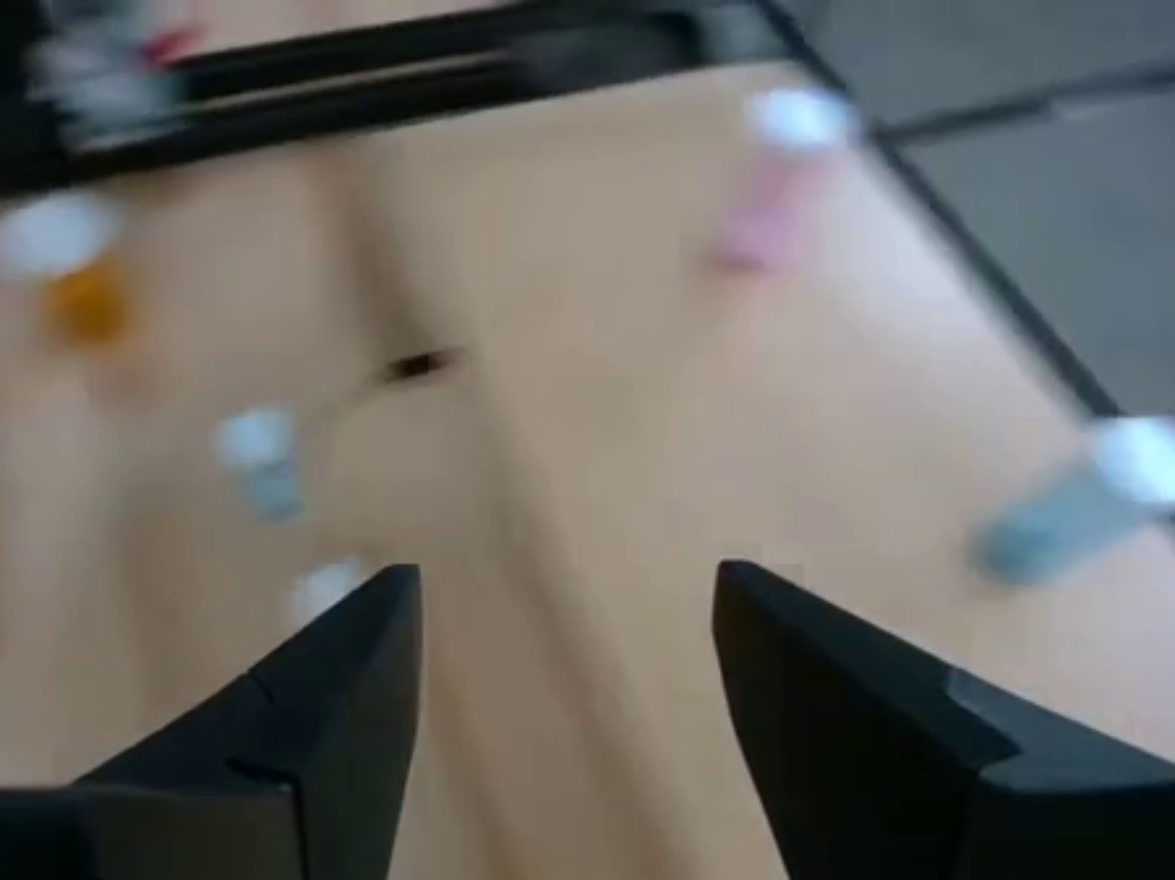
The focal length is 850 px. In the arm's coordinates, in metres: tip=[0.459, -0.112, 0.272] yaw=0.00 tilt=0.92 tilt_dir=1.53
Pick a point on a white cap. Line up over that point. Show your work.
White cap: at (1165, 466)
Spot straight below the gripper: (499, 876)
Offset right in the picture: about 0.160 m
Offset up in the picture: about 0.071 m
Picture right, in the arm's axes = (cos(yaw), sin(yaw)) = (cos(0.00), sin(0.00)) = (1.000, 0.000)
Picture up, in the arm's axes = (-sin(yaw), cos(yaw)) = (0.000, 1.000)
Move = offset right * picture right + offset up * picture up = 0.160 * (1.000, 0.000) + 0.071 * (0.000, 1.000) = (0.160, 0.071) m
Target = tip + move = (0.459, -0.112) + (0.160, 0.071) = (0.619, -0.041) m
Distance to move = sqrt(0.160^2 + 0.071^2) = 0.175 m
Already lined up (within 0.02 m)? 0.175 >= 0.02, so no
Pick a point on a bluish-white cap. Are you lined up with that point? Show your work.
Bluish-white cap: at (259, 432)
Spot straight below the gripper: (499, 876)
Offset right in the picture: about -0.106 m
Offset up in the picture: about 0.165 m
Picture right, in the arm's axes = (cos(yaw), sin(yaw)) = (cos(0.00), sin(0.00)) = (1.000, 0.000)
Picture up, in the arm's axes = (-sin(yaw), cos(yaw)) = (0.000, 1.000)
Move = offset right * picture right + offset up * picture up = -0.106 * (1.000, 0.000) + 0.165 * (0.000, 1.000) = (-0.106, 0.165) m
Target = tip + move = (0.459, -0.112) + (-0.106, 0.165) = (0.353, 0.053) m
Distance to move = sqrt((-0.106)^2 + 0.165^2) = 0.196 m
Lined up (within 0.02 m)? 0.196 >= 0.02, so no
